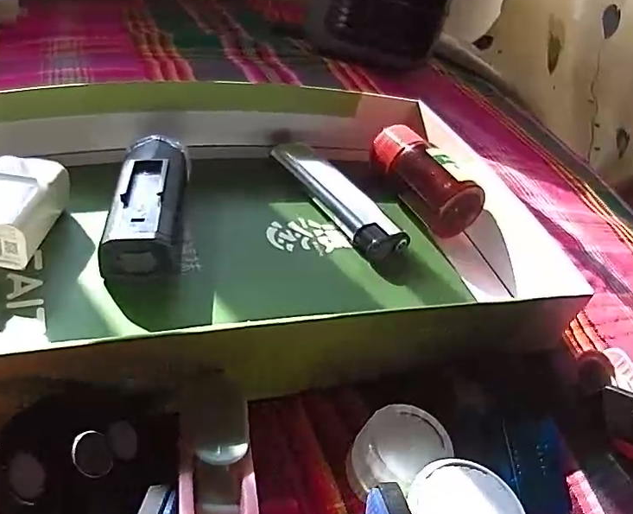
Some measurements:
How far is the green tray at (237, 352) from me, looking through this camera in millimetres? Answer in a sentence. The range from the camera to the green tray at (237, 352) is 129 millimetres.
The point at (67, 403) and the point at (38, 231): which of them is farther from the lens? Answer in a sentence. Of the two, the point at (67, 403) and the point at (38, 231), the farther is the point at (38, 231).
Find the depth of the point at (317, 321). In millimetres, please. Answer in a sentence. From the viewpoint of this photo, the point at (317, 321) is 133 millimetres away.
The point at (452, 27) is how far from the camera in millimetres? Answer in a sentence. In camera coordinates, the point at (452, 27) has a depth of 645 millimetres.
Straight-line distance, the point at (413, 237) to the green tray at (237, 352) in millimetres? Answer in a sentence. The point at (413, 237) and the green tray at (237, 352) sit about 130 millimetres from each other.
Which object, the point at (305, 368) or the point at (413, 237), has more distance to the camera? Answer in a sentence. Between the point at (305, 368) and the point at (413, 237), the greater distance from the camera belongs to the point at (413, 237).
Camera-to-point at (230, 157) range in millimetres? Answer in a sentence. The distance from the camera to the point at (230, 157) comes out to 247 millimetres.
